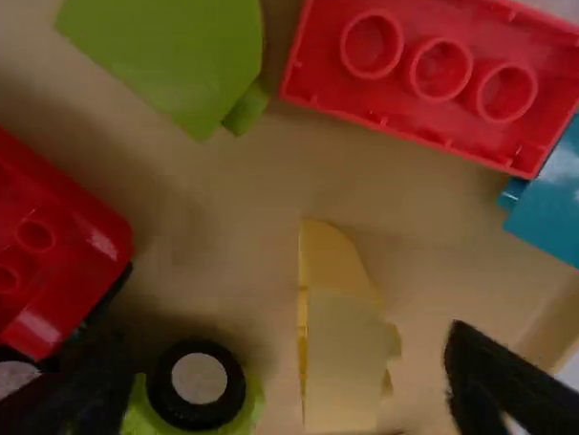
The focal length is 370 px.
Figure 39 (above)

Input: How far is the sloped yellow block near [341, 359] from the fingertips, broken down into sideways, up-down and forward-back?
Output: Travel 13 mm to the right, 1 mm down and 4 mm back.
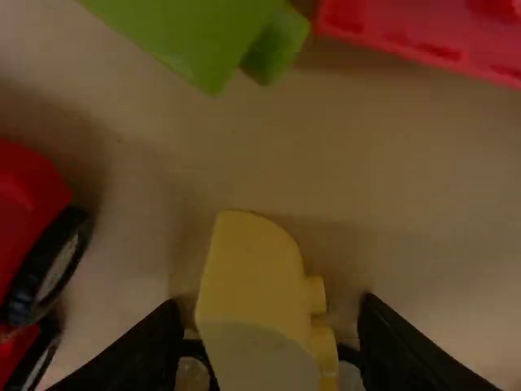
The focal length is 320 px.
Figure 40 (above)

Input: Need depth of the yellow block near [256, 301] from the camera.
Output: Estimated at 59 mm.
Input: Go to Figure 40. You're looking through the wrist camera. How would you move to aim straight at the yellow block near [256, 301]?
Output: 2 mm to the left and 30 mm up in the gripper's frame.
